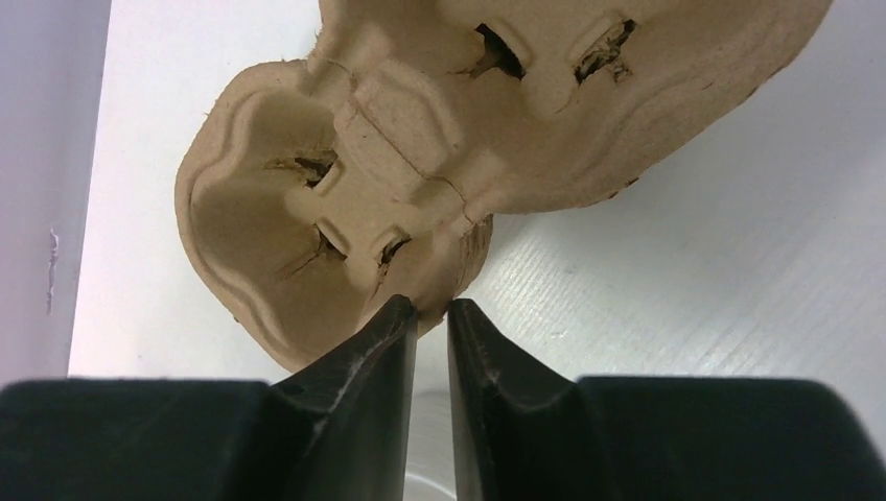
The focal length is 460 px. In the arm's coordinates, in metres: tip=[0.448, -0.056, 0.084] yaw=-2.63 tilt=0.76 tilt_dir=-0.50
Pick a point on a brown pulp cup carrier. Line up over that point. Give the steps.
Brown pulp cup carrier: at (463, 110)
Where the gripper would land: (430, 305)
Offset right in the image ≈ 0.015 m
Offset up in the image ≈ 0.061 m
Image right, in the arm's axes = (cos(yaw), sin(yaw)) = (cos(-2.63), sin(-2.63)) = (-0.872, -0.490)
Image up, in the arm's axes = (-sin(yaw), cos(yaw)) = (0.490, -0.872)
Move = offset right × image right + offset up × image up = 0.015 × (-0.872, -0.490) + 0.061 × (0.490, -0.872) = (0.017, -0.061) m
Target = tip + move = (0.448, -0.056) + (0.017, -0.061) = (0.465, -0.117) m
Distance to move = √(0.017² + (-0.061)²) = 0.063 m
Already lined up (within 0.02 m)? 0.063 ≥ 0.02, so no
